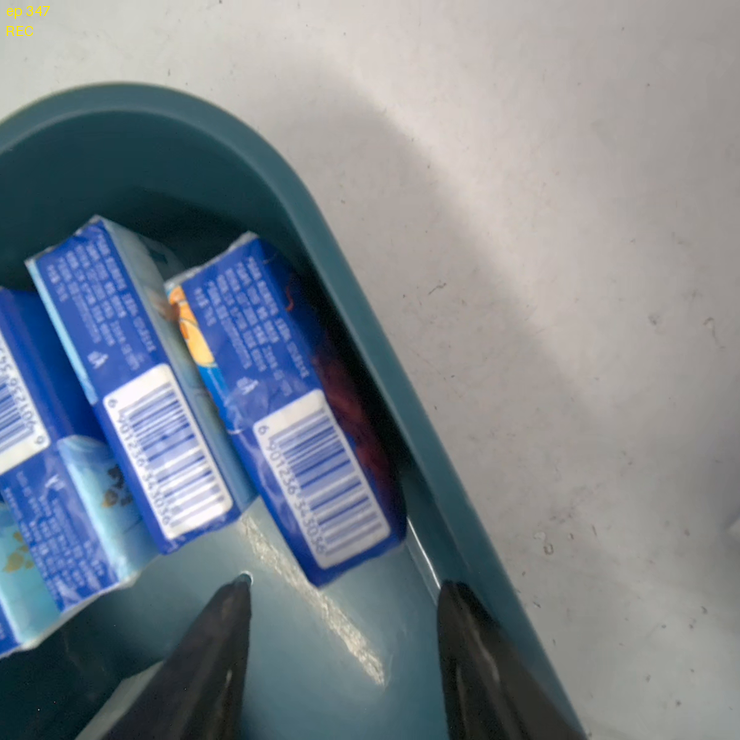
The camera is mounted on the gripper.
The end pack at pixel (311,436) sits 4 cm from the gripper's fingertips.
